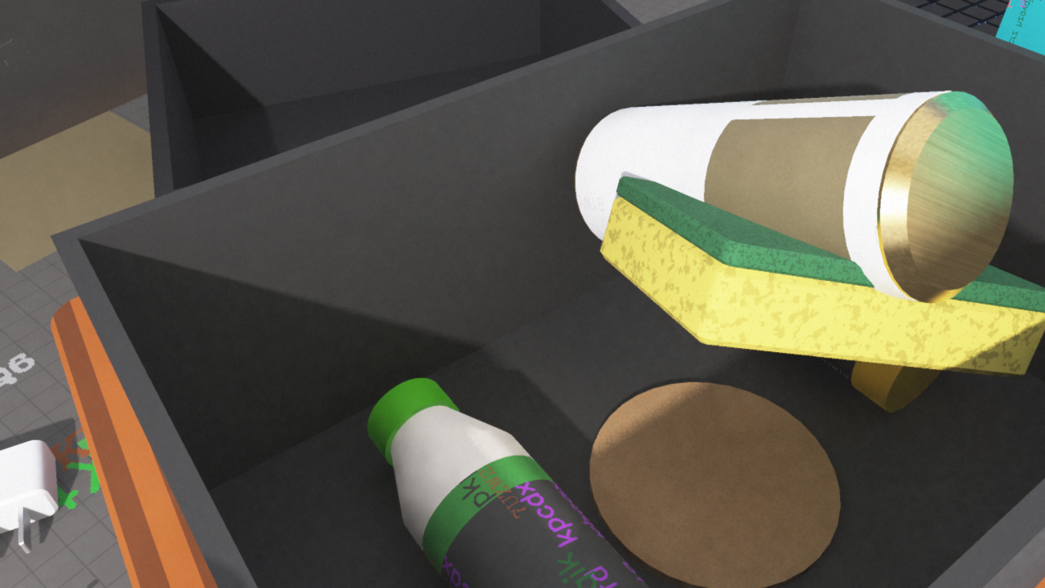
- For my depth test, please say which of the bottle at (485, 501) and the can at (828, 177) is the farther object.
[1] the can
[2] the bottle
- 2
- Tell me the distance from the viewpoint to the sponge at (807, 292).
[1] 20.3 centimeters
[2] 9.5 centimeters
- 1
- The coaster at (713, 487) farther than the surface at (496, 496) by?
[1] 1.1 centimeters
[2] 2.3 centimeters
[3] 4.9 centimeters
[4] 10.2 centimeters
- 3
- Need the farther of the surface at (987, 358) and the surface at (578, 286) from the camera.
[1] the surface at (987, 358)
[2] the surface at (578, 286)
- 2
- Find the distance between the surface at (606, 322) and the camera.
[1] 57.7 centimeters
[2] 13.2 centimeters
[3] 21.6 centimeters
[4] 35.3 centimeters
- 4
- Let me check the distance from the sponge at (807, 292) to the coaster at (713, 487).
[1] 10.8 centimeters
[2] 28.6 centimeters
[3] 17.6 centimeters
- 1
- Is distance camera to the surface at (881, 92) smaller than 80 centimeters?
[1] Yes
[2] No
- 1
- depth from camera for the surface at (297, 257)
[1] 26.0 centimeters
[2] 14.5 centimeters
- 1
